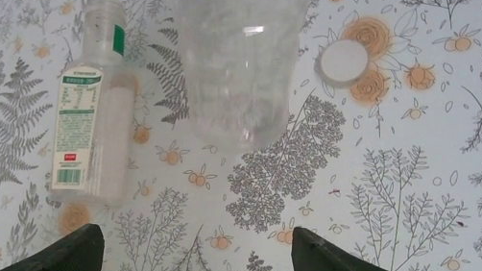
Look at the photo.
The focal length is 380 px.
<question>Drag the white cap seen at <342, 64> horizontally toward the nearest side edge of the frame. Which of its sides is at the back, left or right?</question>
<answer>left</answer>
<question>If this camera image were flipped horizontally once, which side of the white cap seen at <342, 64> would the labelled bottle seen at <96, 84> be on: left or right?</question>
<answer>right</answer>
